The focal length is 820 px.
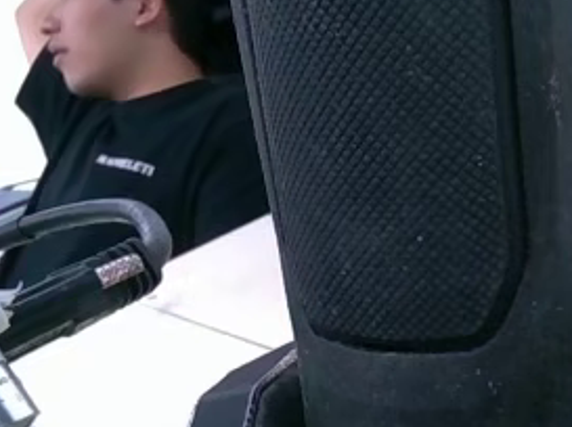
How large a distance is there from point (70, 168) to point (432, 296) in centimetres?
103.1

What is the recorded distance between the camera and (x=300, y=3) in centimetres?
6.6

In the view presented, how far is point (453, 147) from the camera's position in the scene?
0.209ft

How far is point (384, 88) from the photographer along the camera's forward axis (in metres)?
0.064

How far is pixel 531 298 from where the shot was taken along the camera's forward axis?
0.066 meters

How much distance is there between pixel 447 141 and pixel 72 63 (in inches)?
40.86

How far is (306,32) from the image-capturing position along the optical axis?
0.067 meters

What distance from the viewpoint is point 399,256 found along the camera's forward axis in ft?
0.221

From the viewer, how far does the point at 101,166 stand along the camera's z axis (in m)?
1.005

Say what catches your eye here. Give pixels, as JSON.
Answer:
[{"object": "person", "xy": [126, 49]}]

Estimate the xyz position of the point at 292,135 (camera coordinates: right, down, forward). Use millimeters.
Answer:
(1, -6, 70)

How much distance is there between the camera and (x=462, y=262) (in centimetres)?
6.6

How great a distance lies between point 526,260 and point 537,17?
0.062 feet

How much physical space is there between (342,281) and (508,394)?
1.7 cm

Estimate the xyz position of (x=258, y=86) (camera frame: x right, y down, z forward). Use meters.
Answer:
(-0.002, -0.011, 0.074)
